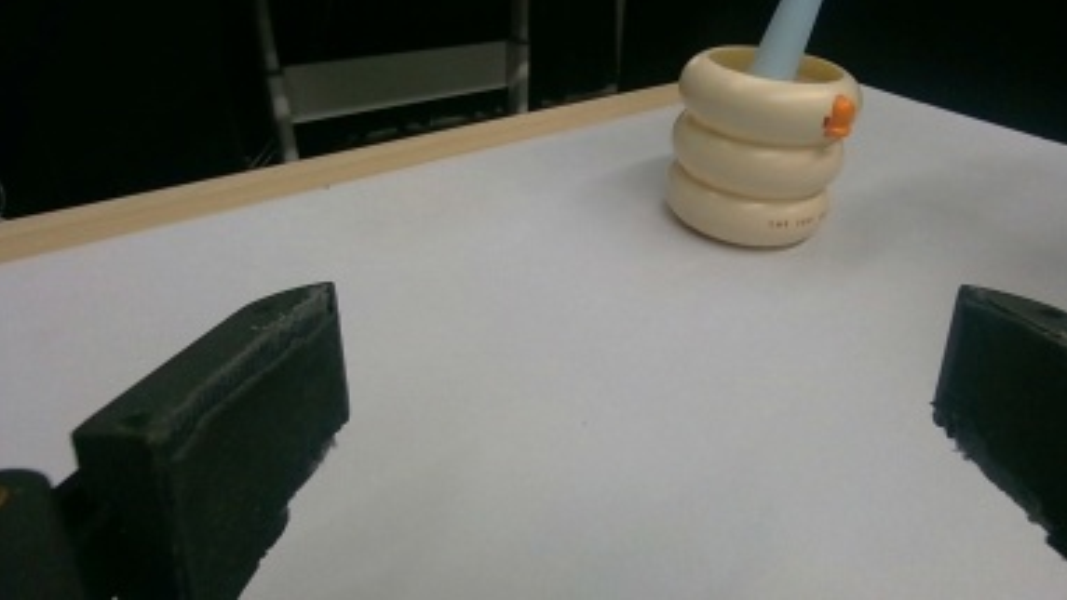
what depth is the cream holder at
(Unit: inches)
About 12.6 in.
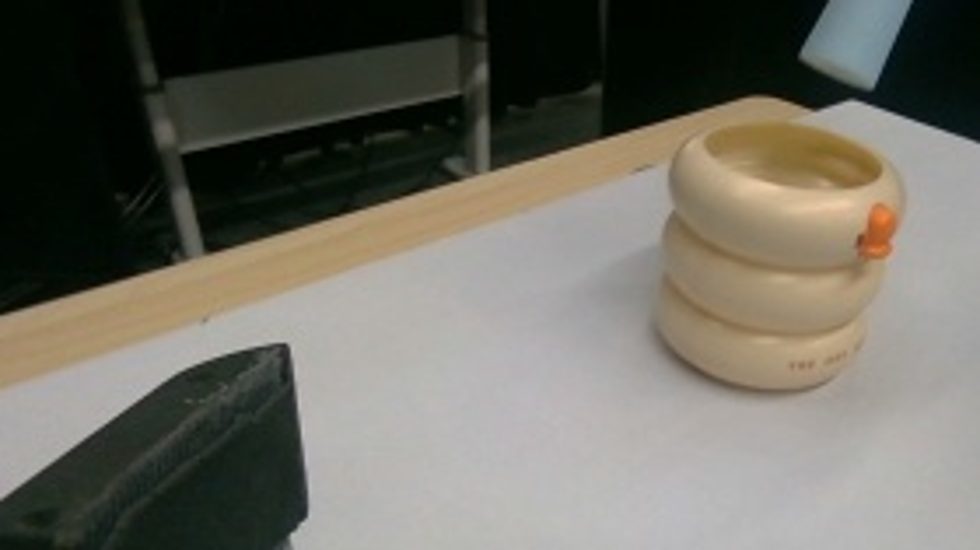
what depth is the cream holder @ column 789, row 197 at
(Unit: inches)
About 11.7 in.
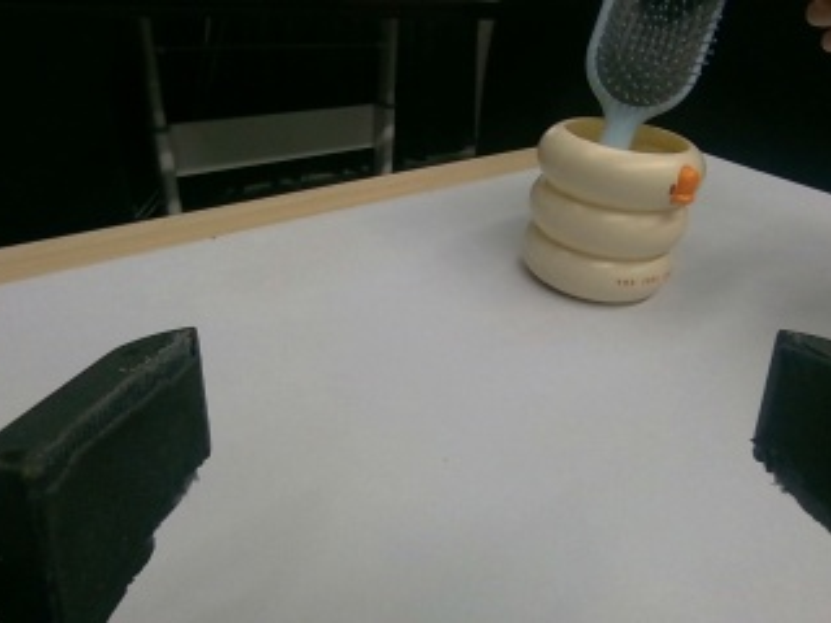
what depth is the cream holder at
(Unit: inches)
About 12.8 in.
